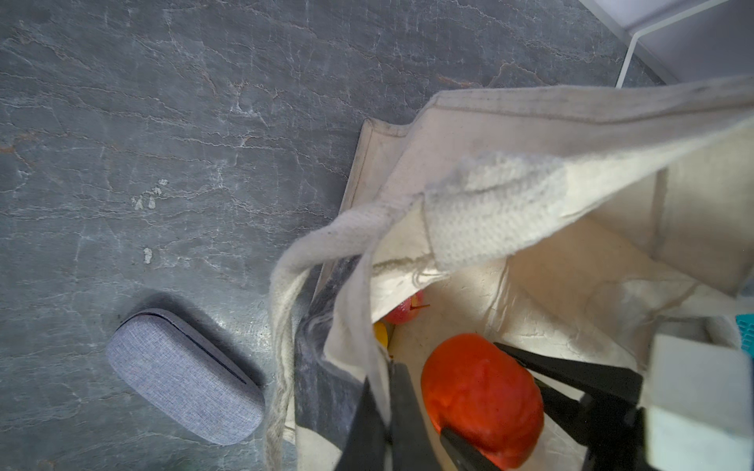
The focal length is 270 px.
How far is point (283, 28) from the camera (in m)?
0.269
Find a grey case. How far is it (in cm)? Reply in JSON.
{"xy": [163, 358], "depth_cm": 24.2}
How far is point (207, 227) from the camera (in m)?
0.269
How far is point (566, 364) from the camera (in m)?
0.165
